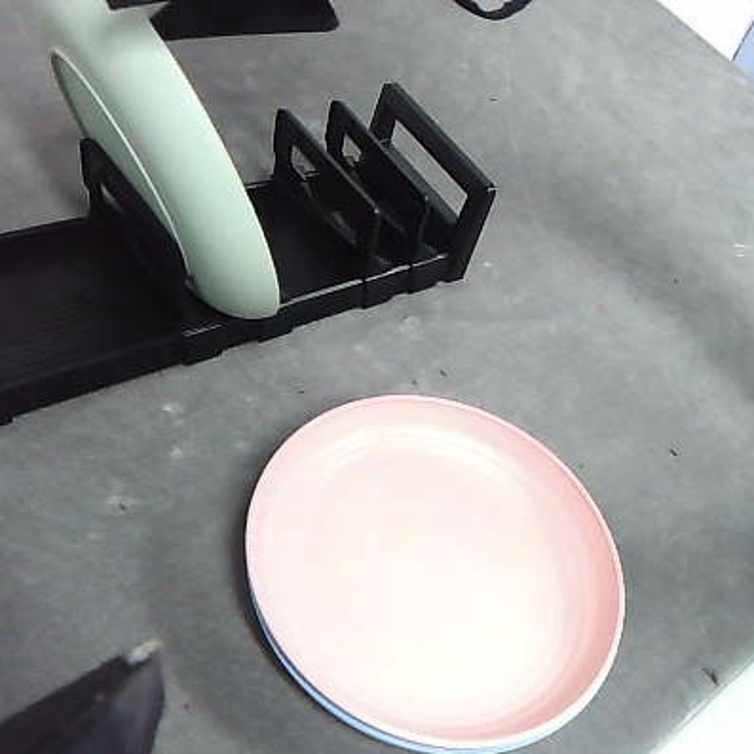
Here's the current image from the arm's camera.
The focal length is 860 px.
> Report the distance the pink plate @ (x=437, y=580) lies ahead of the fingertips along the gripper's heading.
302 mm
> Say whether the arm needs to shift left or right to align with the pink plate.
left
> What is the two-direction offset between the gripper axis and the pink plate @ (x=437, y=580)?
left: 18 mm, down: 152 mm
